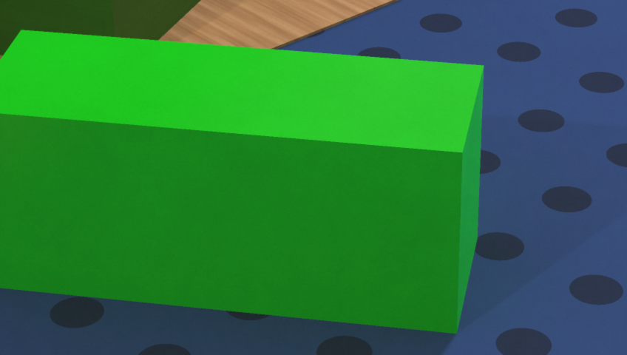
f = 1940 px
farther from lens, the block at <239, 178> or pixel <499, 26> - pixel <499, 26>
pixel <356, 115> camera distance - 53 centimetres
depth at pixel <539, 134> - 63 centimetres
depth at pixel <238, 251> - 54 centimetres
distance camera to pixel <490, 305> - 55 centimetres
